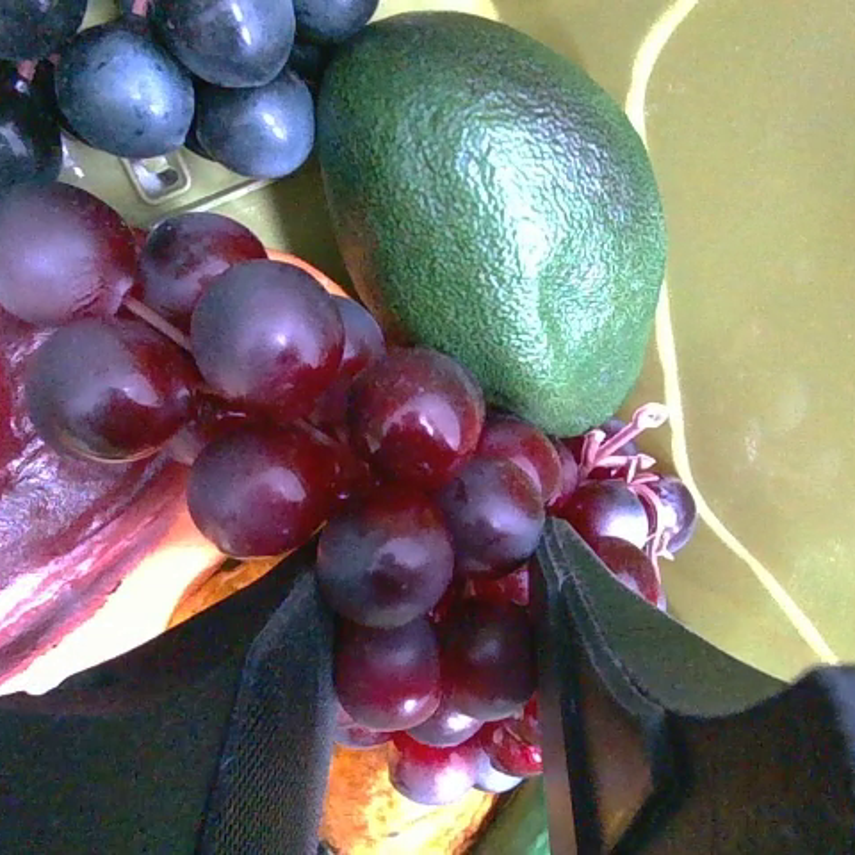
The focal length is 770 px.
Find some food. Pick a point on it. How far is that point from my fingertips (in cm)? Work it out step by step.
Where the fingertips would meet: pixel (441, 533), depth ≈ 14.9 cm
Food: pixel (490, 182), depth ≈ 11.8 cm
Ahead = object depth - fingertip depth = 11.8 - 14.9 = -3.1 cm
Right of the fingertips ≈ 0.9 cm
Down from the fingertips ≈ -5.7 cm
Distance = sqrt(ahead^2 + right^2 + down^2) = sqrt((-3.1)^2 + 0.9^2 + (-5.7)^2) = 6.6 cm
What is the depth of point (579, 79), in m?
0.132
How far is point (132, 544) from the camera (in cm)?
13.8
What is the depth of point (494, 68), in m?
0.120
